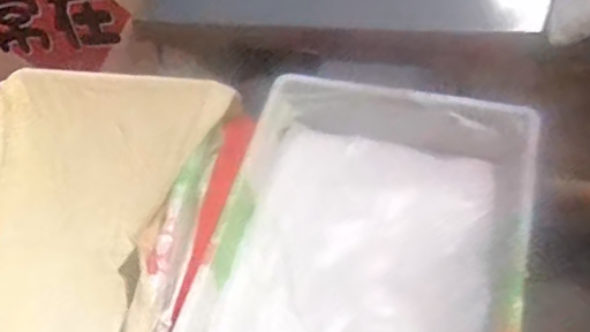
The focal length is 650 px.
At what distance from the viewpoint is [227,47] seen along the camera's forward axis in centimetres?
149.6

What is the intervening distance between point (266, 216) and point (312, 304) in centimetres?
15.7

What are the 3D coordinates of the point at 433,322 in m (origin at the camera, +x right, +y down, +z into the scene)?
(0.208, 0.244, 1.069)

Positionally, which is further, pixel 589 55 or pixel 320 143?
pixel 589 55

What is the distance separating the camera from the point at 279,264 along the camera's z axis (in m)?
1.045

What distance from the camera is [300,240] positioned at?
3.544 ft

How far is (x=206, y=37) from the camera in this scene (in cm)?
149.0

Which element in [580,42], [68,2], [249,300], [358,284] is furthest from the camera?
[68,2]

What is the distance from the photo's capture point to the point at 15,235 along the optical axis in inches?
42.88

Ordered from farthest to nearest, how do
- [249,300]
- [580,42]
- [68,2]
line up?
[68,2] → [580,42] → [249,300]

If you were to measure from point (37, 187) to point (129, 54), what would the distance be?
52.2 centimetres

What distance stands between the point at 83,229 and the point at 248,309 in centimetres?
34.8

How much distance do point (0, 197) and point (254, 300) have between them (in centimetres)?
49.7

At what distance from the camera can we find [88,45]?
5.013ft

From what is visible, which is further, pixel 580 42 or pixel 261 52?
pixel 261 52

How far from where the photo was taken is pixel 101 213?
112.7 cm

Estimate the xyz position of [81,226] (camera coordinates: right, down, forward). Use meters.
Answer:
(-0.381, 0.108, 1.116)

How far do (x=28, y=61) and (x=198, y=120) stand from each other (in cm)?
66.2

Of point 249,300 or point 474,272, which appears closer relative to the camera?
point 249,300

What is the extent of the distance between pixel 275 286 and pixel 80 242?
0.352m

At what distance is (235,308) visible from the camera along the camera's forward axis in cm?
95.9

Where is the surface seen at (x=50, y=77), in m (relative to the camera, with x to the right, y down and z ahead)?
(-0.456, -0.167, 1.165)

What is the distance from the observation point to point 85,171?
115.3 centimetres
